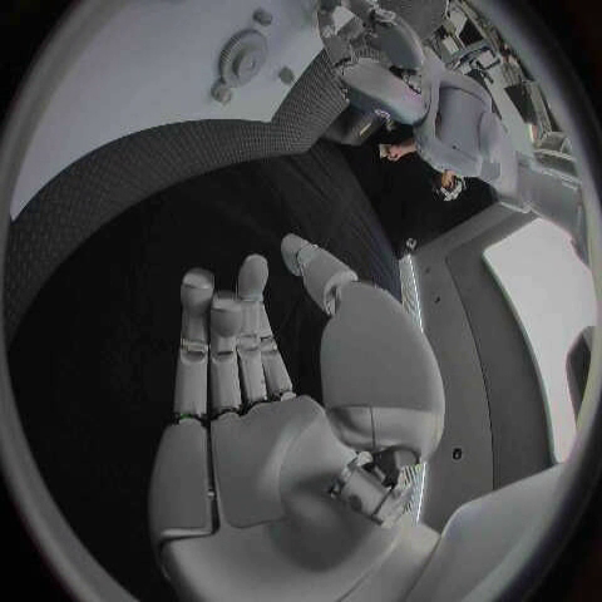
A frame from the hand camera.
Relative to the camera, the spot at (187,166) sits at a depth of 20 cm.
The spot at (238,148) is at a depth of 28 cm.
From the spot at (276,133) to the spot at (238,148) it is 12 cm.
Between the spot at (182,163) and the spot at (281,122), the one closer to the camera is the spot at (182,163).
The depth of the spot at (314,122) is 42 cm.
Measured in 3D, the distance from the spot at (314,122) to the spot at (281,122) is 19 cm.
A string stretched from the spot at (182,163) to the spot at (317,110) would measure 40 cm.
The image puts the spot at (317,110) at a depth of 37 cm.
